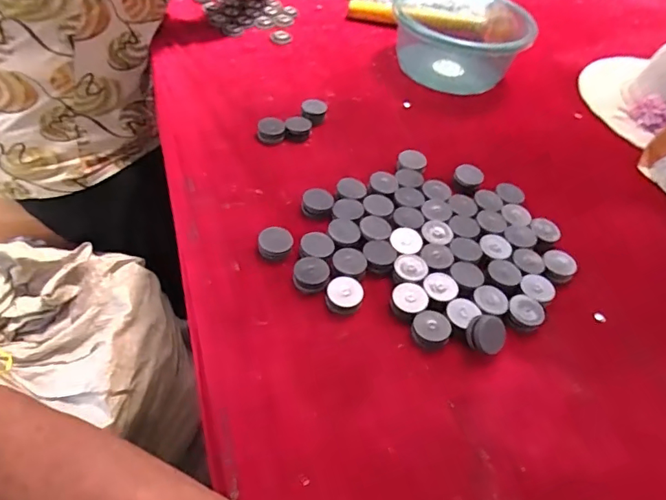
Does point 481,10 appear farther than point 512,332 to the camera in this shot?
Yes

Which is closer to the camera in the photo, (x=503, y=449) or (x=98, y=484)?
(x=98, y=484)

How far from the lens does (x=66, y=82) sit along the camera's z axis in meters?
0.674

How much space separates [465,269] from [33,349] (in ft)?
2.000

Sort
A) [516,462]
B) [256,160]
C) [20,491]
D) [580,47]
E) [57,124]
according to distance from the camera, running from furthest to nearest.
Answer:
1. [580,47]
2. [57,124]
3. [256,160]
4. [516,462]
5. [20,491]

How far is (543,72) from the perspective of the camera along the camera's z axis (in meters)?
0.803

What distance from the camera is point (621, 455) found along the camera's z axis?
40.3cm

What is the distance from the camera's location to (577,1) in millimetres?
1063

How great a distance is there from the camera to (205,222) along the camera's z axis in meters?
0.509

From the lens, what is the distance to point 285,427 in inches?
14.99

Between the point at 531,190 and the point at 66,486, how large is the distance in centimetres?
57.5

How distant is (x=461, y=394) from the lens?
0.418 metres

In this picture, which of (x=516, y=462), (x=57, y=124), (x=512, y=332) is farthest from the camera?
(x=57, y=124)

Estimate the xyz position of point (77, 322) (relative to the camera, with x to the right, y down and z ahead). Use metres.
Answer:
(-0.366, 0.105, 0.706)

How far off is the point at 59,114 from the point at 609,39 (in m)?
0.951

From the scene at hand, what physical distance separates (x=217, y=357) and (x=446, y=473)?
199 millimetres

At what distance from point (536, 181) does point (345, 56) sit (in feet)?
1.180

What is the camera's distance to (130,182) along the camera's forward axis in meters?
0.784

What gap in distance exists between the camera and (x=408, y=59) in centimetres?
77.6

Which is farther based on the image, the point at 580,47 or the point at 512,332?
the point at 580,47

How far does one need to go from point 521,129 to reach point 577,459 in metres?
0.459

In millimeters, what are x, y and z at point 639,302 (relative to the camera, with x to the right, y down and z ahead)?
(328, 57, 530)

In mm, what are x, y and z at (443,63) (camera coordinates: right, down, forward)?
(171, -289, 766)
